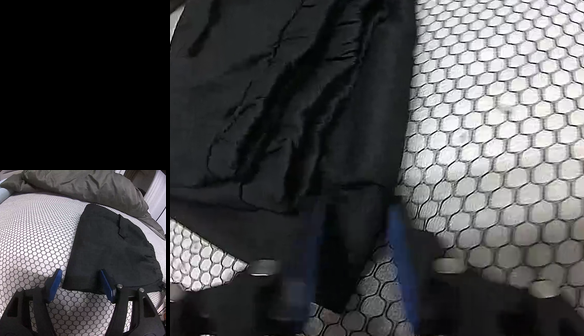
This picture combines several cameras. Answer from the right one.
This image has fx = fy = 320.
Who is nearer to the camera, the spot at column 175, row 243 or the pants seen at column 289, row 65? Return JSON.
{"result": "pants seen at column 289, row 65"}
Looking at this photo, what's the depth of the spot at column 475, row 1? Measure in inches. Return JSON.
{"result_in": 7.1}
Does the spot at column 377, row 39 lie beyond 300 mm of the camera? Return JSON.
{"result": false}
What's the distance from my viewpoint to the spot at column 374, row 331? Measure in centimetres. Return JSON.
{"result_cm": 12.8}
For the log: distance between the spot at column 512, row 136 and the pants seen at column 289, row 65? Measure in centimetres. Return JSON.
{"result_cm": 12.2}
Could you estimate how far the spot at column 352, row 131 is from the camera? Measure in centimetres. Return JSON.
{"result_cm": 15.6}
